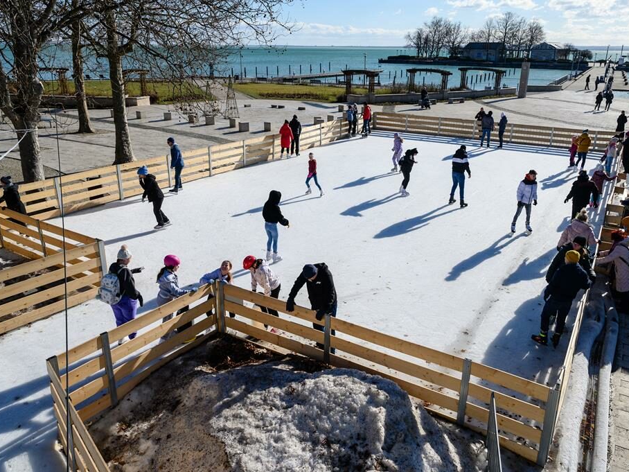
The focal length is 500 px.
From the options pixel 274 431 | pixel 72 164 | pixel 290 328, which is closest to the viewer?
pixel 274 431

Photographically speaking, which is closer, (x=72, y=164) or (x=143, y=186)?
(x=143, y=186)

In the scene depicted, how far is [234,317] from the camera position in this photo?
736 cm

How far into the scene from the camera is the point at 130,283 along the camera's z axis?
21.8ft

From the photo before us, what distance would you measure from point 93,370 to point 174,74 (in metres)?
10.3

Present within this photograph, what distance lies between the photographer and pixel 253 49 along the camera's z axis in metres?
15.6

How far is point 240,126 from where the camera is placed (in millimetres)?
26016

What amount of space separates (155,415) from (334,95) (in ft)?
130

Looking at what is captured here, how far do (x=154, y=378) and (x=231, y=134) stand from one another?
66.3ft

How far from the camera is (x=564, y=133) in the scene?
880 inches

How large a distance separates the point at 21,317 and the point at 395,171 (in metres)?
12.5

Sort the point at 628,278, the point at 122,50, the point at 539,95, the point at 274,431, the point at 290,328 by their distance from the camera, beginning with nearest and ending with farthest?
the point at 274,431 → the point at 290,328 → the point at 628,278 → the point at 122,50 → the point at 539,95

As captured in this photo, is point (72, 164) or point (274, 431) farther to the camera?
point (72, 164)

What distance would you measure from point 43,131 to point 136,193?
1474 centimetres

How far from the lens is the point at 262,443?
4.83 metres

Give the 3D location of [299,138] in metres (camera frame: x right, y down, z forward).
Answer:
(-0.60, -3.92, 20.25)

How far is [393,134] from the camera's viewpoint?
80.3ft

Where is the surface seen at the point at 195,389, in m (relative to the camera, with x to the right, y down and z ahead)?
(-1.36, 1.76, 5.78)

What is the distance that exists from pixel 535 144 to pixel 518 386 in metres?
19.8

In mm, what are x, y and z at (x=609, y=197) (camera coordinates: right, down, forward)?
(8443, -1091, 14403)

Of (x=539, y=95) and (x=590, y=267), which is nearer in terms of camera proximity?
(x=590, y=267)

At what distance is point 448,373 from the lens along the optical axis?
22.1 ft

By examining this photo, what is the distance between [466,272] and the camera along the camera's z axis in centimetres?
976
